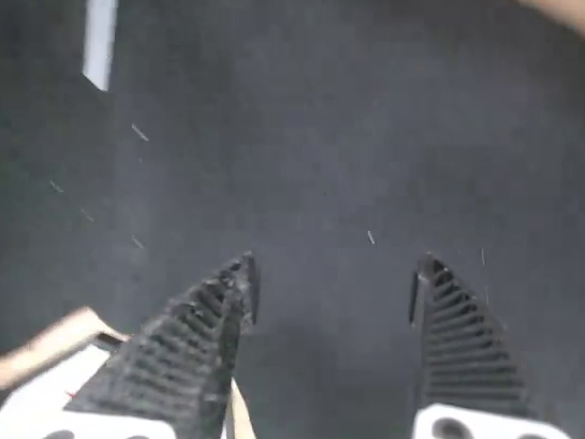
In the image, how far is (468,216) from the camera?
0.212 m

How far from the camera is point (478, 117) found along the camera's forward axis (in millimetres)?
198

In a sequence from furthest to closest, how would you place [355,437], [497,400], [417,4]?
[355,437] > [417,4] > [497,400]

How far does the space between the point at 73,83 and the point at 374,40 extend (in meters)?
0.114

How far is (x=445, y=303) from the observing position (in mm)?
111

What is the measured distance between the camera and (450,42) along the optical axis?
7.35 inches

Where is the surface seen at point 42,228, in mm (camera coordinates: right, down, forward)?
(-103, 3, 203)

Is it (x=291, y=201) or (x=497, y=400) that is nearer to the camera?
(x=497, y=400)

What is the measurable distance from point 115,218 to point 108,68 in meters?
0.060

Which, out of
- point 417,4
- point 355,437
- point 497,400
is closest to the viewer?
point 497,400

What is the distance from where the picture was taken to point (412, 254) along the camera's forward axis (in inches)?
8.57

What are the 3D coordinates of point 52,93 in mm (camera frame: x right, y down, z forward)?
(-90, -47, 183)

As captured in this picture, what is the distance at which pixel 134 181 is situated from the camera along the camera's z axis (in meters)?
0.199

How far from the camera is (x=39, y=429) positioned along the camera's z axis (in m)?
0.075

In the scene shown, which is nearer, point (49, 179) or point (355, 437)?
point (49, 179)

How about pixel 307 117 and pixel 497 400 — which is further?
pixel 307 117

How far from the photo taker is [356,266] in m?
0.219

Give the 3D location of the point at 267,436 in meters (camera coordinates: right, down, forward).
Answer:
(-0.013, 0.111, 0.252)

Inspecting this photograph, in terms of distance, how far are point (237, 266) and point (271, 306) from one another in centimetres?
10.4

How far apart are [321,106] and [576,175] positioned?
0.114 metres

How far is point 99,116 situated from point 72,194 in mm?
35

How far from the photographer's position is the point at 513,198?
8.27 inches

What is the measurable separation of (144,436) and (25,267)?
0.164m
